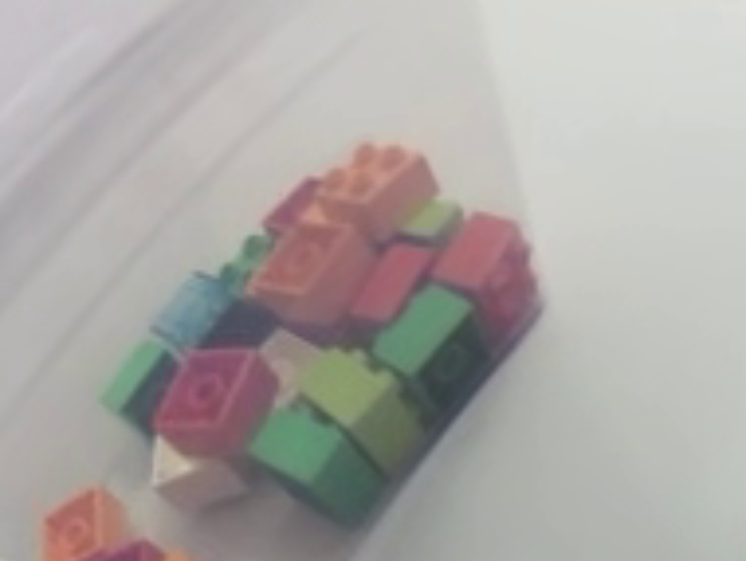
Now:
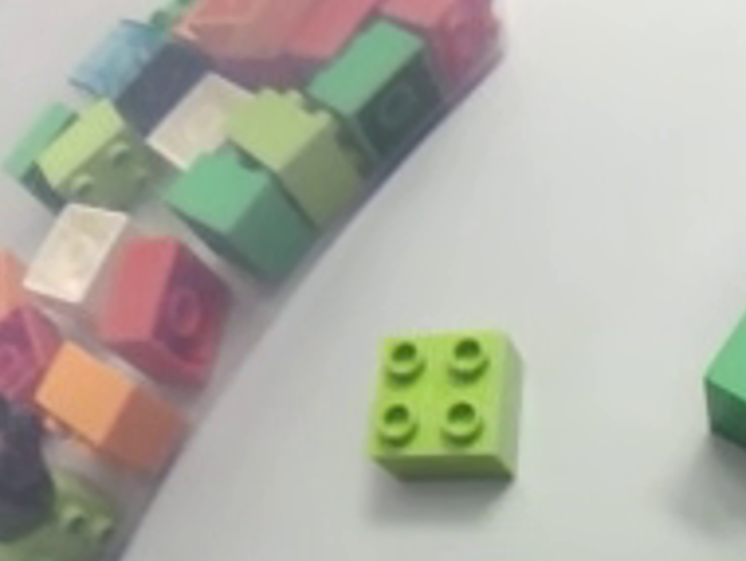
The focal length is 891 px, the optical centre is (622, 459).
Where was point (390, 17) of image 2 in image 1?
[440, 280]
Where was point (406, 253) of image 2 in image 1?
[468, 498]
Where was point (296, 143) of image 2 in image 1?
[364, 400]
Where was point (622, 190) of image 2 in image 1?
[657, 434]
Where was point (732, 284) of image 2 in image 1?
out of view
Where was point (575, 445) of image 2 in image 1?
out of view
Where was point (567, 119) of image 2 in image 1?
[605, 370]
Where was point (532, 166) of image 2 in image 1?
[576, 415]
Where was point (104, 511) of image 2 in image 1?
out of view
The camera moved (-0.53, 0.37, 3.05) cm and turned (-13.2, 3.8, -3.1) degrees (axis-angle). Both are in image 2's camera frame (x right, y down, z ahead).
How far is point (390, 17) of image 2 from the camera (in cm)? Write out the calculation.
In image 1: (440, 280)
Lens distortion: too large to triangulate
Depth by eye ≈ 20.9 cm
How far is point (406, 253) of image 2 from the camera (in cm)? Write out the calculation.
In image 1: (468, 498)
Lens distortion: too large to triangulate
Depth by eye ≈ 24.3 cm
